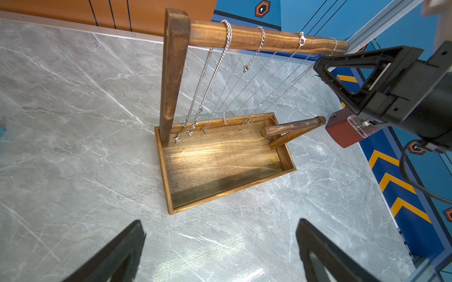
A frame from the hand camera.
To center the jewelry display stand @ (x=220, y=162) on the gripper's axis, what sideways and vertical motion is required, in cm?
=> In the gripper frame, pointing the fingers straight at the jewelry display stand @ (x=220, y=162) calls for a shift of 0.1 cm left and 11.7 cm down.
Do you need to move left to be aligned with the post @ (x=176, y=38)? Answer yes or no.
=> yes
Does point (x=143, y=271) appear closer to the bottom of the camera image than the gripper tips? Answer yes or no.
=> Yes.
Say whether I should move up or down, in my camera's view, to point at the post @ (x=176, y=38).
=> Move up in the image.
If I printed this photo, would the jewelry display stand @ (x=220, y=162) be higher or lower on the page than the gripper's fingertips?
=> In the photo, the jewelry display stand @ (x=220, y=162) appears higher than the gripper's fingertips.
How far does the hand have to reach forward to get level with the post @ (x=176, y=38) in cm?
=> 7.4 cm.
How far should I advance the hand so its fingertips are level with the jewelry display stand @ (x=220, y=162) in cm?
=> 23.4 cm in the pointing direction.
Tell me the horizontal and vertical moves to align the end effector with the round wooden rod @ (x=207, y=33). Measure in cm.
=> The offset is 1.0 cm left and 10.0 cm up.
